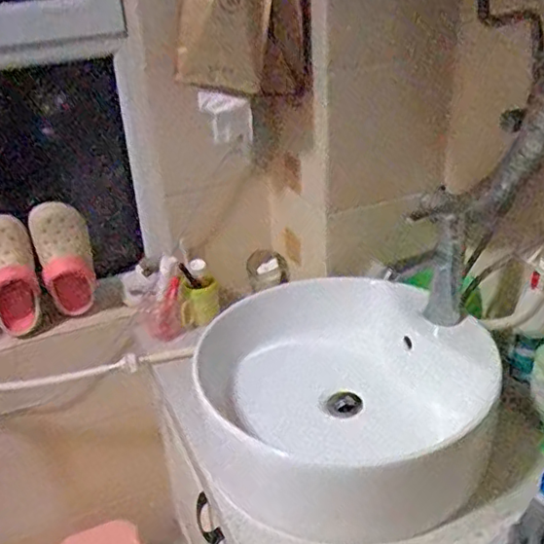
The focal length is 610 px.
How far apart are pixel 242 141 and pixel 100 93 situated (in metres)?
0.371

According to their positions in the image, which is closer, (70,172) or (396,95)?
(396,95)

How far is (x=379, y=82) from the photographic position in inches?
41.43

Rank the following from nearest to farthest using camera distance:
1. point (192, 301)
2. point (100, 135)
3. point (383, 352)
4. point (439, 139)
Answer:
point (383, 352)
point (439, 139)
point (192, 301)
point (100, 135)

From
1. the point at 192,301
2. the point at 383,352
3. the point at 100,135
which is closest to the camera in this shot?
the point at 383,352

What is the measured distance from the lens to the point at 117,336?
1.298 metres

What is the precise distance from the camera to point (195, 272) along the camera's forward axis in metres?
1.250

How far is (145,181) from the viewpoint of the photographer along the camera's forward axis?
1.264 metres

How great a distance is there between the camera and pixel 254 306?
42.56 inches

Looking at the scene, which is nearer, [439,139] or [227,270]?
[439,139]

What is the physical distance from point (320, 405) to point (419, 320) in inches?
8.51

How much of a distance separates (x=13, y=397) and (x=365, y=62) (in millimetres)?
938

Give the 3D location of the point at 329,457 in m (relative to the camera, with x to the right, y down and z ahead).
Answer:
(0.091, 0.294, 0.963)

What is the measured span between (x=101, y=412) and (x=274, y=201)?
625mm

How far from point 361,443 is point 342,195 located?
472 mm

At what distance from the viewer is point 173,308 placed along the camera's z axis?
127.7cm

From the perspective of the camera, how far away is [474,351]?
3.071ft

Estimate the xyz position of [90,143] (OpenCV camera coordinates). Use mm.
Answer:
(-455, -323, 1527)

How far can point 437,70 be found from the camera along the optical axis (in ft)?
3.518

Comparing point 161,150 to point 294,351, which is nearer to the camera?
point 294,351

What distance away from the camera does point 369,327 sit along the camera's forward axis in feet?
3.434

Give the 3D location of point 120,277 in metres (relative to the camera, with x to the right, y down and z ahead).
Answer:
(-0.340, 0.013, 1.359)

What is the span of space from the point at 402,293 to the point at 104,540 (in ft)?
3.013
